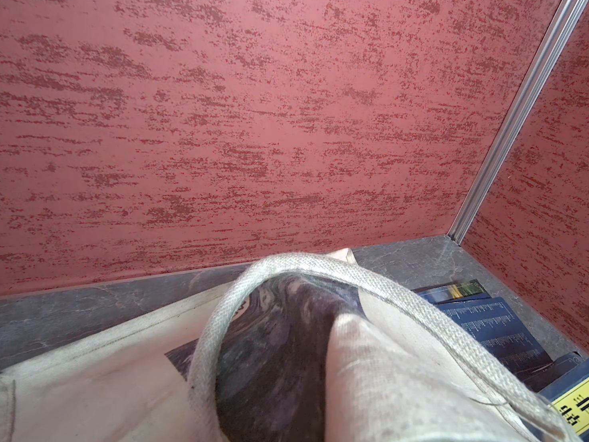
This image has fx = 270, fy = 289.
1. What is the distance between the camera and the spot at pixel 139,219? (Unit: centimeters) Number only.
47.5
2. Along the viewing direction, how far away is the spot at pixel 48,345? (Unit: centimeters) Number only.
39.6
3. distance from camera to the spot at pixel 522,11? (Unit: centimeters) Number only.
49.1
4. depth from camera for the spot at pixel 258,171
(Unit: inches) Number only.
19.3
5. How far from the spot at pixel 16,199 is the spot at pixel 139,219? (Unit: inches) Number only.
5.5
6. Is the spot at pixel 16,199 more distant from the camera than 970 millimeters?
no
